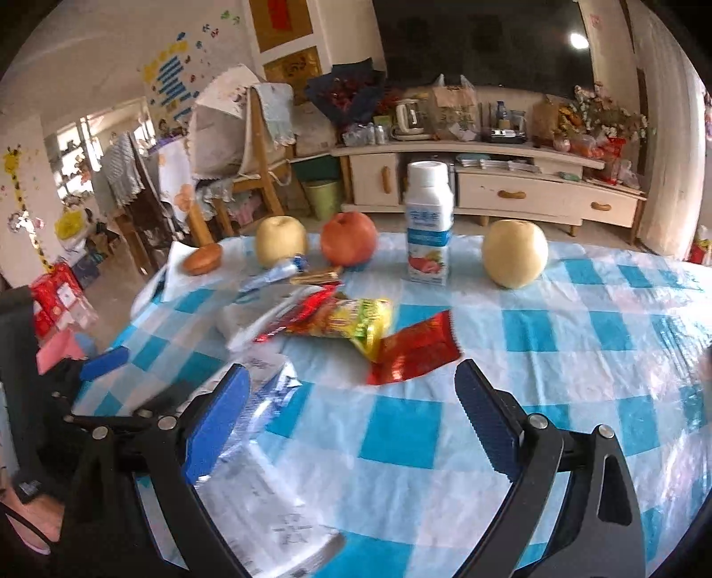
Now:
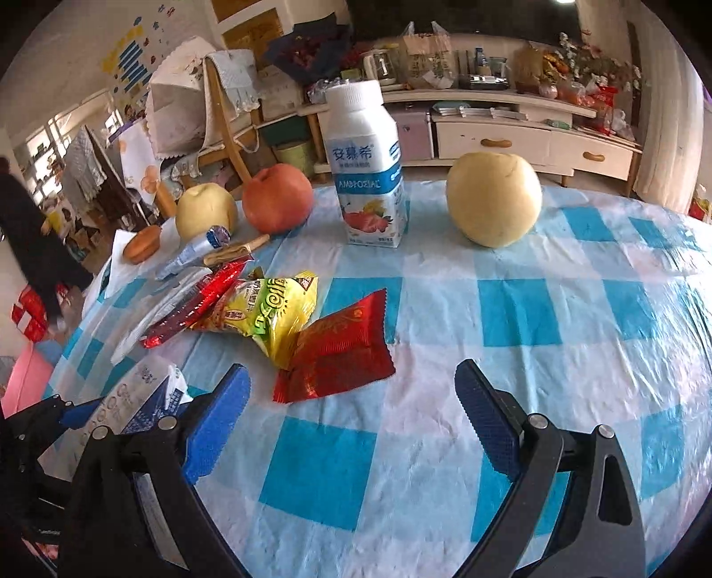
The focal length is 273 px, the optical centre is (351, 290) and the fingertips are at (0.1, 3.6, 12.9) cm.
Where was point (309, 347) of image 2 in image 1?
[397, 347]
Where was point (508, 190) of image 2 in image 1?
[525, 250]
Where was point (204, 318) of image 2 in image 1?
[305, 323]
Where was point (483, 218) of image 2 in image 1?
[506, 268]
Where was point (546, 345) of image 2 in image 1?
[548, 351]
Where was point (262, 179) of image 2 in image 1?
[340, 222]
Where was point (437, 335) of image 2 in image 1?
[477, 343]
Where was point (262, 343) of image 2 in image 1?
[359, 343]
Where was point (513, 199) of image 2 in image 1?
[528, 256]
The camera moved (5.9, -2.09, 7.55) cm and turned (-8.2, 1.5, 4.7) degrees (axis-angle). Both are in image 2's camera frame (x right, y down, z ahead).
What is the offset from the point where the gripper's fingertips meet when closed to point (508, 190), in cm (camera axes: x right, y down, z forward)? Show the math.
Same point in image 1: (525, 250)
Lens distortion: too large to triangulate
Depth by eye ≈ 15.6 cm
Right of the camera ≈ 10.8 cm
Down from the camera ≈ -6.8 cm
Offset = (right, down, depth) − fingertips = (10.8, -6.8, 15.6) − (0.1, 3.6, 12.9) = (10.7, -10.4, 2.7) cm
Would closing now pinch that exact spot? no
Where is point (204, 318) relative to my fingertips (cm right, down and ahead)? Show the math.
Same point in image 1: (305, 323)
Lens distortion: too large to triangulate
Depth by eye ≈ 18.1 cm
Right of the camera ≈ -11.0 cm
Down from the camera ≈ 2.0 cm
Offset = (right, down, depth) − fingertips = (-11.0, 2.0, 18.1) − (0.1, 3.6, 12.9) = (-11.1, -1.6, 5.2) cm
Would closing now pinch that exact spot? no
